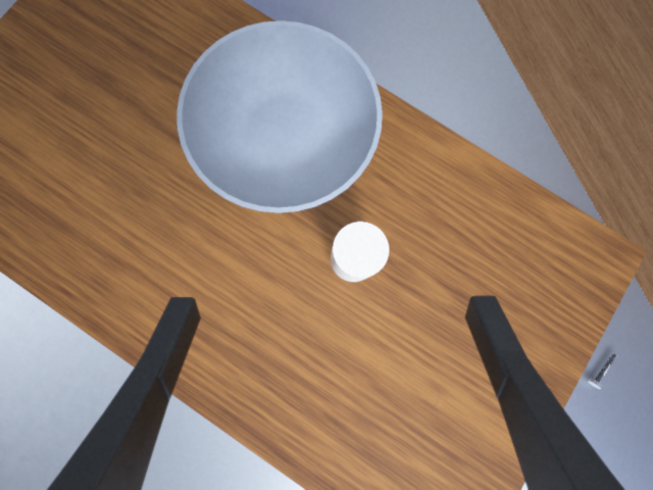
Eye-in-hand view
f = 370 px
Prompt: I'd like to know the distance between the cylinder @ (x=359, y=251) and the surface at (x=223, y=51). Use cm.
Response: Approx. 15.1 centimetres

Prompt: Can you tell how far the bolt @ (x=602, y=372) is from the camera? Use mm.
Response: Approx. 233 millimetres

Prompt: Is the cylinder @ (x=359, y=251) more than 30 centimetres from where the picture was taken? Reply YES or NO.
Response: NO

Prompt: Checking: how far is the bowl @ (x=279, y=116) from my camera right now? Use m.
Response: Approx. 0.252 metres

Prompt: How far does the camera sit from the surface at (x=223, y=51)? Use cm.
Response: Approx. 23.1 centimetres

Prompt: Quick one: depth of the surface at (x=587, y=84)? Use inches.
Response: Approx. 44.9 inches

